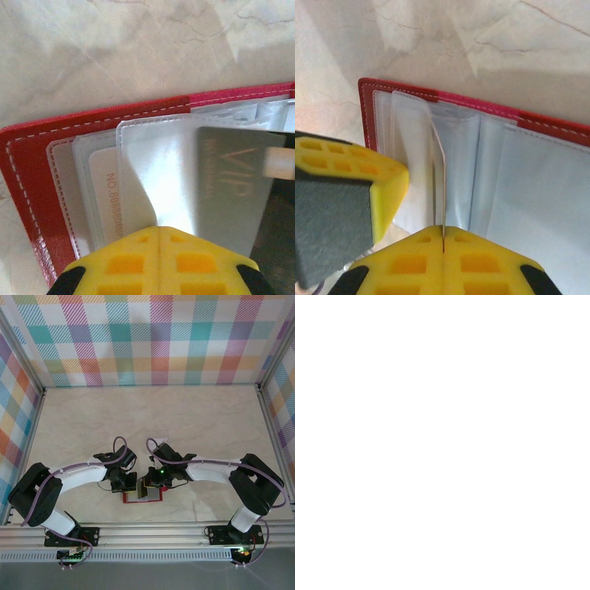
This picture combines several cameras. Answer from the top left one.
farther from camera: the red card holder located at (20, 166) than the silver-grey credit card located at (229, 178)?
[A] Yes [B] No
[B]

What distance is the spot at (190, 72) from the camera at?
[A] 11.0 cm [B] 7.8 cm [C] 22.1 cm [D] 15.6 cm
[B]

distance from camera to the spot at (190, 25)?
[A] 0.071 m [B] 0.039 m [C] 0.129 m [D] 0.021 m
[A]

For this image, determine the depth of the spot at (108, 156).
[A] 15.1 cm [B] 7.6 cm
[B]

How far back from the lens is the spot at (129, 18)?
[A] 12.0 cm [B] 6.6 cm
[B]

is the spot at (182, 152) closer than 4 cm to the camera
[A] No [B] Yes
[A]

